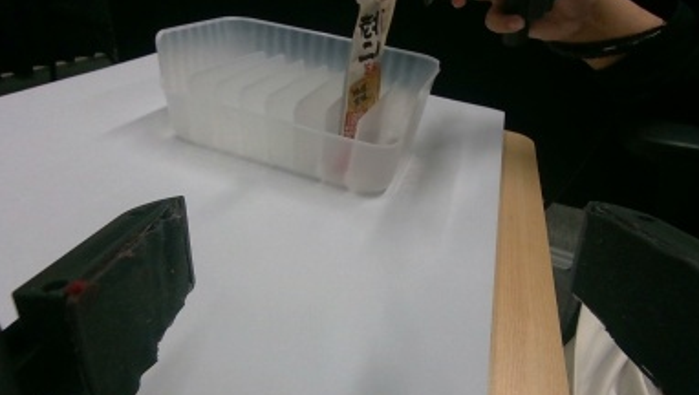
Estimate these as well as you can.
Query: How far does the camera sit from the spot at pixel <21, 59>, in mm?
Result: approximately 2019 millimetres
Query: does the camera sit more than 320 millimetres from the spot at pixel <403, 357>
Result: no
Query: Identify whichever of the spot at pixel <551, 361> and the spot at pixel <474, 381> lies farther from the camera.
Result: the spot at pixel <551, 361>
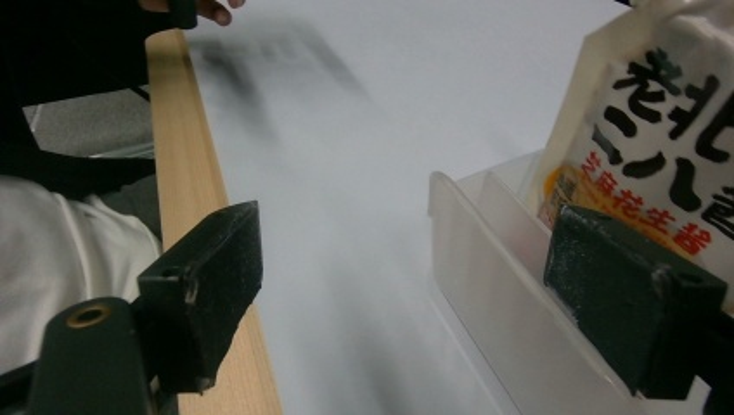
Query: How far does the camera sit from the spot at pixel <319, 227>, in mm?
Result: approximately 241 millimetres
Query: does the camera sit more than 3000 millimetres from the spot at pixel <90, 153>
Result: no
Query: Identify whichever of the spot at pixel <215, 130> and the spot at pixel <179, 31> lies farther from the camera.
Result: the spot at pixel <179, 31>
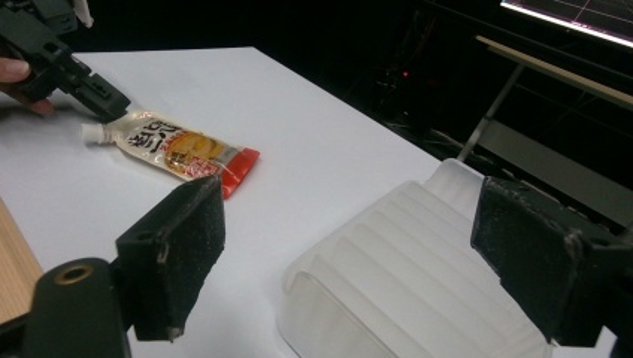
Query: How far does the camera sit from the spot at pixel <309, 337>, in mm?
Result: approximately 200 millimetres
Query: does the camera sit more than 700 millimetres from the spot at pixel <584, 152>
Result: yes
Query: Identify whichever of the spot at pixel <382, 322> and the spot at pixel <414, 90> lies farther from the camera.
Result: the spot at pixel <414, 90>
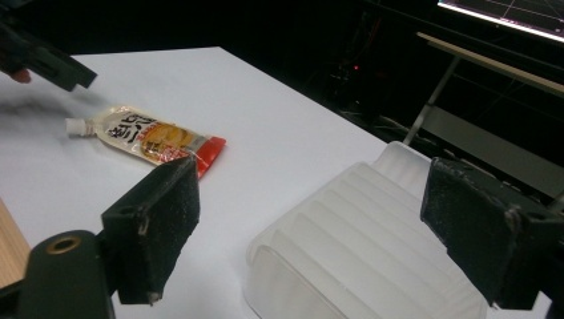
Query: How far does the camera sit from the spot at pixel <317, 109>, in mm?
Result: approximately 575 millimetres
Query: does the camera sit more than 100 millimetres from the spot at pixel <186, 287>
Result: yes
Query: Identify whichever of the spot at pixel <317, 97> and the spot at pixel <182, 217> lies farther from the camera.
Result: the spot at pixel <317, 97>
